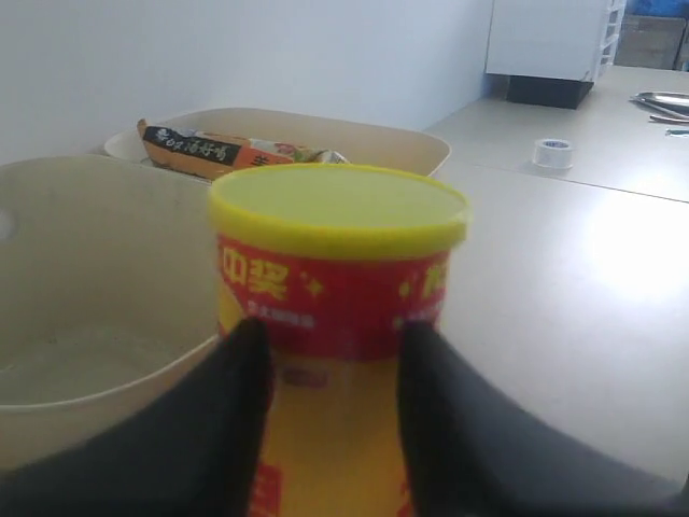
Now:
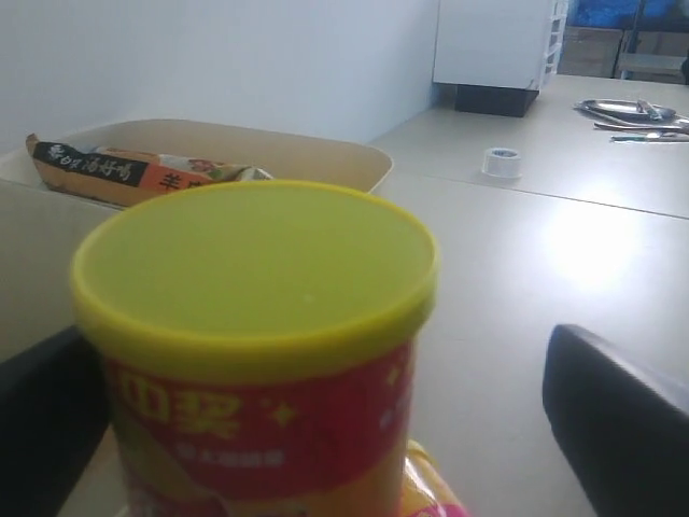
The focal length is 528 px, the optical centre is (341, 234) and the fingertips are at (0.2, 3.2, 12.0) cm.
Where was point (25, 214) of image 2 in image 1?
[136, 187]
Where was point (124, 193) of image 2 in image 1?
[220, 171]
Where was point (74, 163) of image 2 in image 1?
[178, 144]
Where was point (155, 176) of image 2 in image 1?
[247, 157]
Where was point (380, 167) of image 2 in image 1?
[438, 154]
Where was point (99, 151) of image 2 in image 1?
[198, 135]
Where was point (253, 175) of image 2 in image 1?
[330, 157]
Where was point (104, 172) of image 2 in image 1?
[204, 153]
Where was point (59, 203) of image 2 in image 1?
[167, 178]
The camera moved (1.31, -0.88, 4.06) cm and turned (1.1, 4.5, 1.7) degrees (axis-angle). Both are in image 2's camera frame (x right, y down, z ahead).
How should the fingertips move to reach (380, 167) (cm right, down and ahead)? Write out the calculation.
Match in image 1: (438, 154)
Lens distortion: small
Corrected for the turn = (438, 154) rotated by (-1.1, -4.5, -1.7) degrees = (393, 163)
Parallax in x = 393 − 380 = 13 px
Pixels from centre = 393 − 341 = 52 px
Depth = (focal length × move right − pixels from centre × move ahead) / parallax = (528 × 1.31 − 52 × 4.06) / 13 = (691.68 − 211.12) / 13 = 480.56 / 13 = 37.0 cm
Right of the camera = (x − centre x) × depth / focal length = (380 − 341) × 37.0 / 528 = 2.7 cm
Down from the camera = (y − centre y) × depth / focal length = (167 − 234) × 37.0 / 528 = -4.7 cm
Offset = (right, down, depth) − fingertips = (2.7, -4.7, 37.0) − (0.2, 3.2, 12.0) = (2.5, -7.9, 25.0) cm
If I closed now, would that point be between the fingertips? no
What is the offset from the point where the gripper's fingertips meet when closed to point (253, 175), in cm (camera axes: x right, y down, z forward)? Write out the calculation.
Match in image 1: (330, 157)
Lens distortion: small
Corrected for the turn = (330, 157) rotated by (-1.1, -4.5, -1.7) degrees = (286, 168)
Parallax in x = 286 − 253 = 33 px
Pixels from centre = 286 − 341 = -55 px
Depth = (focal length × move right − pixels from centre × move ahead) / parallax = (528 × 1.31 − (-55) × 4.06) / 33 = (691.68 − (-223.3)) / 33 = 914.98 / 33 = 27.7 cm
Right of the camera = (x − centre x) × depth / focal length = (253 − 341) × 27.7 / 528 = -4.6 cm
Down from the camera = (y − centre y) × depth / focal length = (175 − 234) × 27.7 / 528 = -3.1 cm
Offset = (right, down, depth) − fingertips = (-4.6, -3.1, 27.7) − (0.2, 3.2, 12.0) = (-4.8, -6.3, 15.7) cm
If I closed now, would that point be between the fingertips? no
